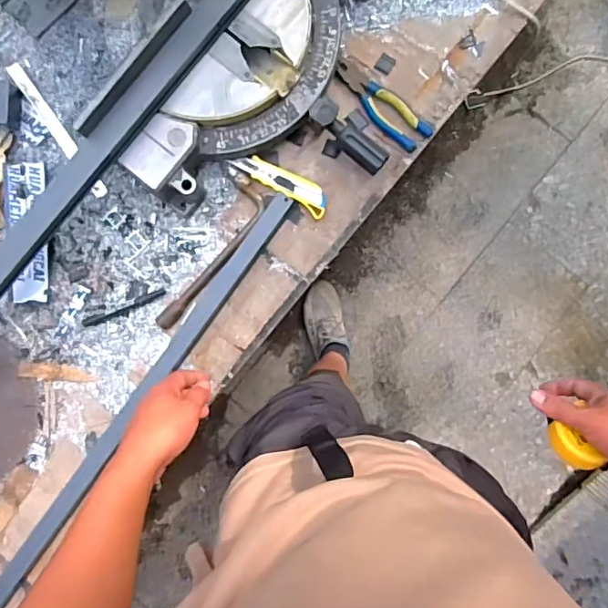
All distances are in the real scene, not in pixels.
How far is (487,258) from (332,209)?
0.85m

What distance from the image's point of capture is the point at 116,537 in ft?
1.60

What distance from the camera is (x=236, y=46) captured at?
2.327ft

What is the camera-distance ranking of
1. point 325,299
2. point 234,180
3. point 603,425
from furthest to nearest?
point 325,299 → point 234,180 → point 603,425

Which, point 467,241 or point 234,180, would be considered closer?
point 234,180

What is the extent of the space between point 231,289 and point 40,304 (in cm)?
29.9

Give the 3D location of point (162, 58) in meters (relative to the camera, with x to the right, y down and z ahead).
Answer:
(-0.191, -0.333, 0.688)

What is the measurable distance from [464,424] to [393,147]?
3.187 ft

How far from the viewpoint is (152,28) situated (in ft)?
2.15

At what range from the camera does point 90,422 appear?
2.664ft

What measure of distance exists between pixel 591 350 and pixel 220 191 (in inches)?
47.11

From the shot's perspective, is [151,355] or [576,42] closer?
[151,355]

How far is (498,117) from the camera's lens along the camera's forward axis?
1483mm

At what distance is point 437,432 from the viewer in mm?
1495

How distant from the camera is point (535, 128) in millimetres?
1480

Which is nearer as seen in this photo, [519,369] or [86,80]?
[86,80]

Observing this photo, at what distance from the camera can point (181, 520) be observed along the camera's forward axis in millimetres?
1518

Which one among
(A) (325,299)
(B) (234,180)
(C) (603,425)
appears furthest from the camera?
(A) (325,299)

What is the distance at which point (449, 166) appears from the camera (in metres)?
1.48

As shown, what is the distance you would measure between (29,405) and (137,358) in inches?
7.22

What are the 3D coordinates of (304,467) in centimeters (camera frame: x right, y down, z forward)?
(0.1, 18.4, 60.4)

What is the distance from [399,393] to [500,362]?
298 millimetres

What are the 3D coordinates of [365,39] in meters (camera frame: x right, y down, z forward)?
(0.096, -0.413, 0.788)
